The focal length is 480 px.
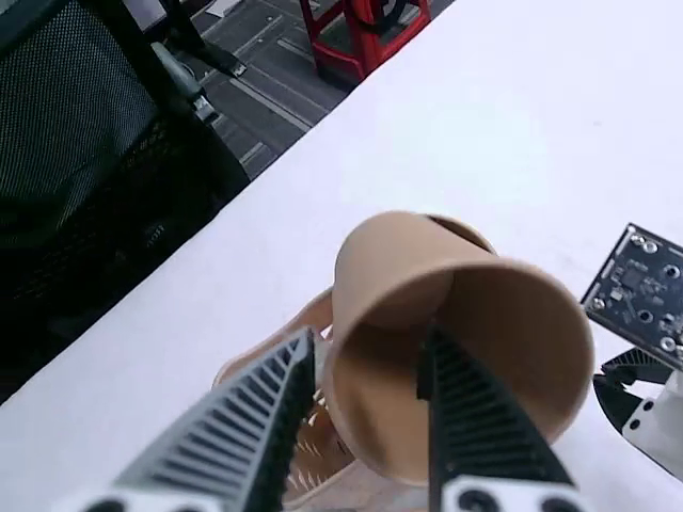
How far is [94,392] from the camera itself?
1.484 feet

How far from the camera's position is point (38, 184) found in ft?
2.192

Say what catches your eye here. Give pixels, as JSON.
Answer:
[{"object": "basket", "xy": [236, 365]}, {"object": "cup", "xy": [395, 268]}]

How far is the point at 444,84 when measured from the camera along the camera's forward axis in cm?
50.6

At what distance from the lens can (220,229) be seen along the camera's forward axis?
1.642 ft

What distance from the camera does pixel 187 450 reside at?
0.288ft

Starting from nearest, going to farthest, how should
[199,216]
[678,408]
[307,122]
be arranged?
1. [678,408]
2. [199,216]
3. [307,122]

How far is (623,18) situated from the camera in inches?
18.77

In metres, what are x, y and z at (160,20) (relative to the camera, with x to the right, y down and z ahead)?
(-0.689, -0.897, 1.835)

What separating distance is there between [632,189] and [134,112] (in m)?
0.633

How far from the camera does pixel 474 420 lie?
0.095m

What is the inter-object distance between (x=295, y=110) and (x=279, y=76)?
19.5cm

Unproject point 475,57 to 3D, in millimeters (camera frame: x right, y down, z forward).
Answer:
(141, -212, 512)

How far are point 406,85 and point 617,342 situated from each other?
329mm

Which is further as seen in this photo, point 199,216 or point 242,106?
point 242,106

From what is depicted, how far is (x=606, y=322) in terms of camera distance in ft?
0.552

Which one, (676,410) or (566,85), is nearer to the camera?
(676,410)

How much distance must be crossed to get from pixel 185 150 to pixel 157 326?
16.19 inches
